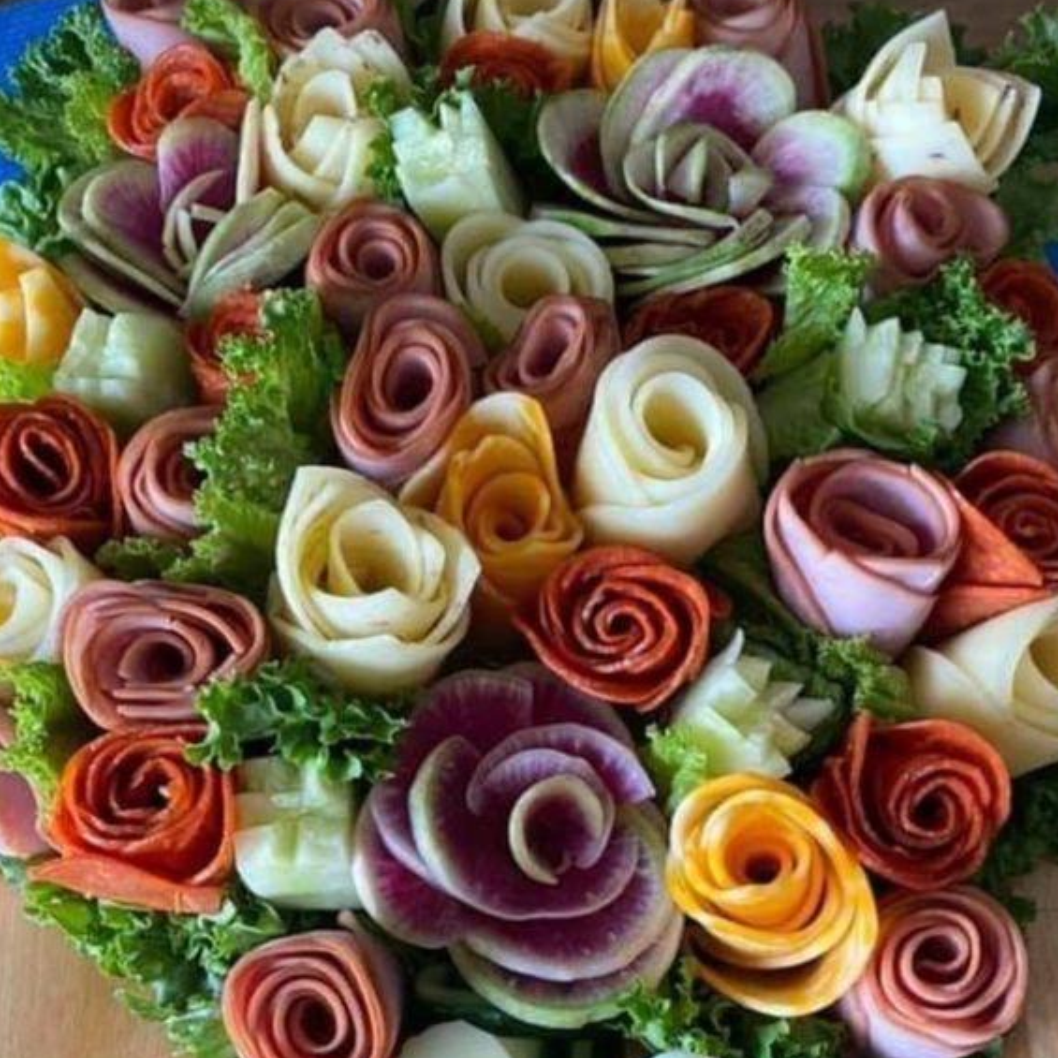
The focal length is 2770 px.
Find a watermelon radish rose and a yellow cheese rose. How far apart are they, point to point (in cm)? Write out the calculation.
Watermelon radish rose: at (521, 845), depth ≈ 68.6 cm
Yellow cheese rose: at (502, 502), depth ≈ 73.1 cm
Gap in the image plane ≈ 9.0 cm
Depth gap = 73.1 - 68.6 = 4.5 cm
Straight-line distance = √(gap in the image plane² + depth gap²) = √(9.0² + 4.5²) = 10.1 cm
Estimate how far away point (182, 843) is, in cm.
68.8
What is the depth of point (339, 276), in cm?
76.8
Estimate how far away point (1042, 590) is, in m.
0.724
